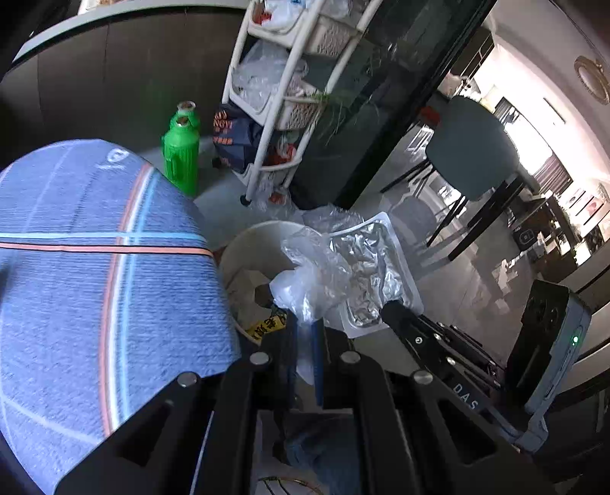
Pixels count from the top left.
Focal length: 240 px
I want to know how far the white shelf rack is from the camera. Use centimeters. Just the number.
54.7
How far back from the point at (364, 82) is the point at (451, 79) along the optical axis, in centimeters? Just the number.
55.7
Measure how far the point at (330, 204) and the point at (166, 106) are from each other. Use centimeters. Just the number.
82.5
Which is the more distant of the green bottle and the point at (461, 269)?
point at (461, 269)
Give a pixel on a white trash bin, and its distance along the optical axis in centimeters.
(244, 248), 33.6 cm
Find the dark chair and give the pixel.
(473, 152)
